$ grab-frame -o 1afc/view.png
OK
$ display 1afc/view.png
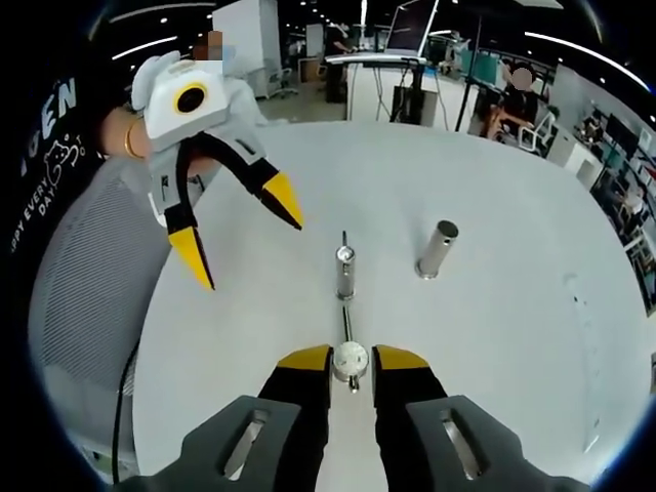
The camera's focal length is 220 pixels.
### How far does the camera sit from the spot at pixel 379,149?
The depth is 369 mm.

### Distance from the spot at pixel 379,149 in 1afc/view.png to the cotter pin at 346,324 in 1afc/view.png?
roughly 320 mm

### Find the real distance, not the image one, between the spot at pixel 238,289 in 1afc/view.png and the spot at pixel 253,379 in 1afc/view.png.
Roughly 93 mm in a straight line.

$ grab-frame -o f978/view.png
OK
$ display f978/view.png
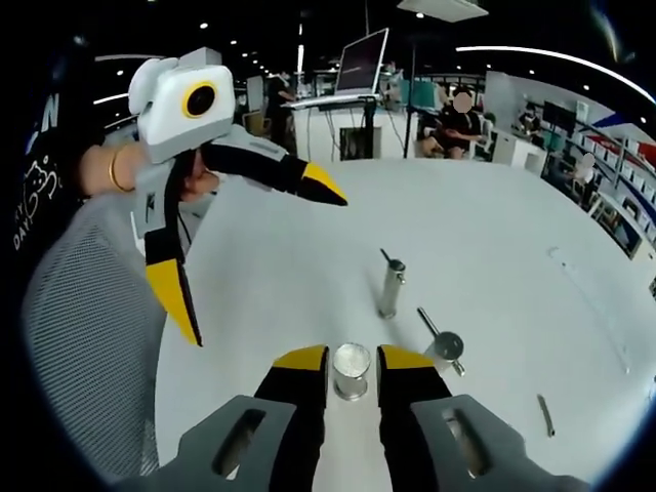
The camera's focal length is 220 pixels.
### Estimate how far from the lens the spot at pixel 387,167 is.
Looks like 497 mm.

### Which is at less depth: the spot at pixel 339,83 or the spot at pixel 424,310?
The spot at pixel 424,310 is closest.

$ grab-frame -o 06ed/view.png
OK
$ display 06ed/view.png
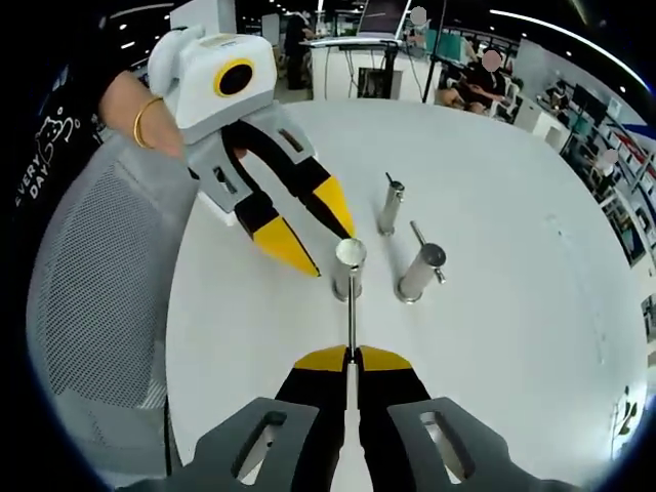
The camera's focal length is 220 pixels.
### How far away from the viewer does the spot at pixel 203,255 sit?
206 mm, roughly.

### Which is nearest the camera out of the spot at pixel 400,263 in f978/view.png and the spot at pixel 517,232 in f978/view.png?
The spot at pixel 400,263 in f978/view.png, I think.

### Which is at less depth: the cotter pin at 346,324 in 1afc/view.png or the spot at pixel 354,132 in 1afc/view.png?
The closer one is the cotter pin at 346,324 in 1afc/view.png.

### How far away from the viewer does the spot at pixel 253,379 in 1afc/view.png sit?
151 mm from the camera.

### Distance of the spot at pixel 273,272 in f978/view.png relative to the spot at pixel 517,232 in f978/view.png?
About 402 mm apart.

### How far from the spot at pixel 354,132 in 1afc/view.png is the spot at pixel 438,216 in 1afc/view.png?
Around 275 mm, point to point.

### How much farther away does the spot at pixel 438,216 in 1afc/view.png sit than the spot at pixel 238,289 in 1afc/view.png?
The gap is 59 mm.

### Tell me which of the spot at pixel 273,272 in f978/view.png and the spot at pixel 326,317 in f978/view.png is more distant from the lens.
The spot at pixel 273,272 in f978/view.png sits farther back.

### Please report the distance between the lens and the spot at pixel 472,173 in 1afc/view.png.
It's about 333 mm away.

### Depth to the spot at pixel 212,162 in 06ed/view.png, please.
Around 117 mm.

